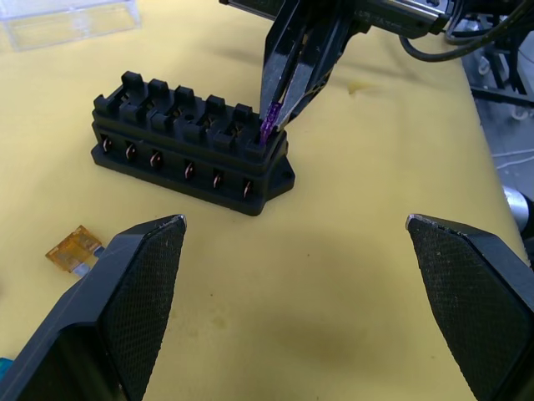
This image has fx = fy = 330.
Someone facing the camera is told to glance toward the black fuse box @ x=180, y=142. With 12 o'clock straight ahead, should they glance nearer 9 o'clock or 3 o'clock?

3 o'clock

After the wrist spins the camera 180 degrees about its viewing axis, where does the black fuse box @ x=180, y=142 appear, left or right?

right

